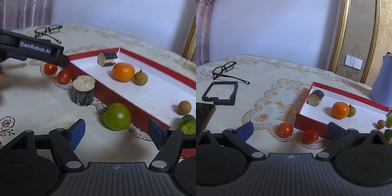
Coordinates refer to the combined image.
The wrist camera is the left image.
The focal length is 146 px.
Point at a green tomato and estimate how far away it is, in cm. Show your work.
Location: (117, 116)
Edge pixels: (101, 116), (131, 116)
Span in pixels = 131 - 101 = 30 px
Real span ≈ 3.6 cm
Depth = focal length · real span / span in pixels = 146 · 3.6 / 30 = 17.5 cm
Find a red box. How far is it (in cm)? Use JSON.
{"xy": [177, 76], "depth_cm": 32.3}
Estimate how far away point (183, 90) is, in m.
0.314
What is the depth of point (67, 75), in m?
0.248
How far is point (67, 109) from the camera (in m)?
0.198
